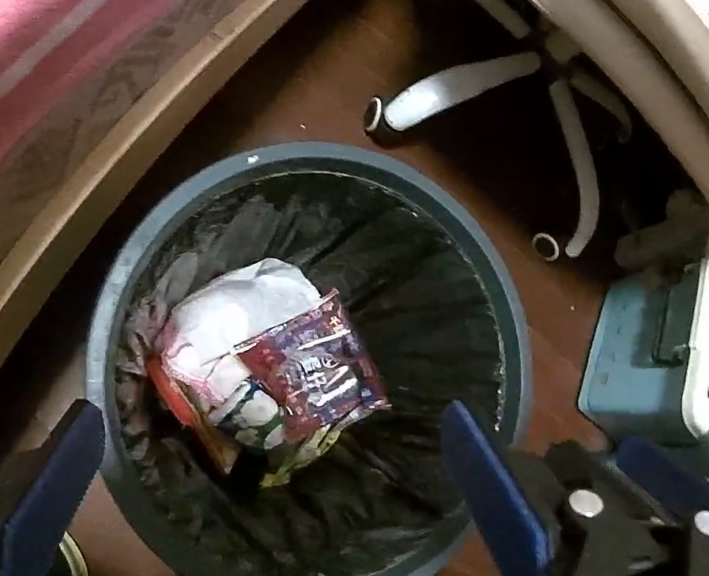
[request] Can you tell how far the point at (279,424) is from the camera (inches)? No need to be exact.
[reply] 17 inches.
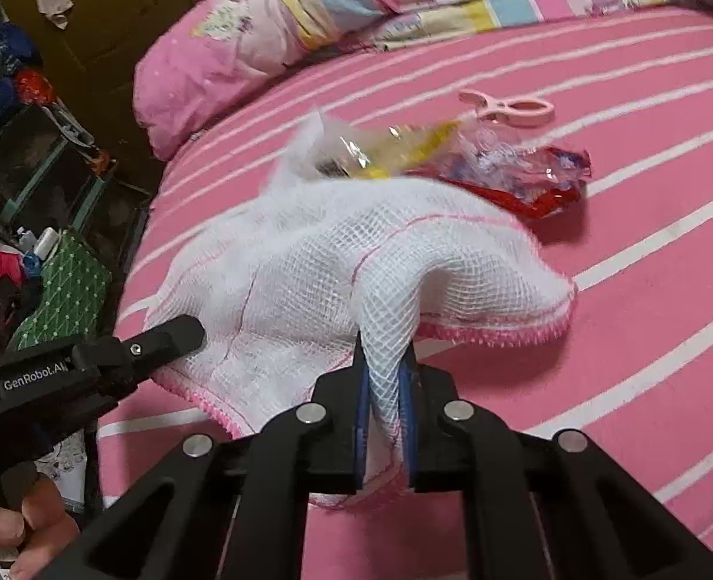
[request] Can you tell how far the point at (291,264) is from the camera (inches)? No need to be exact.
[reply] 5 inches.
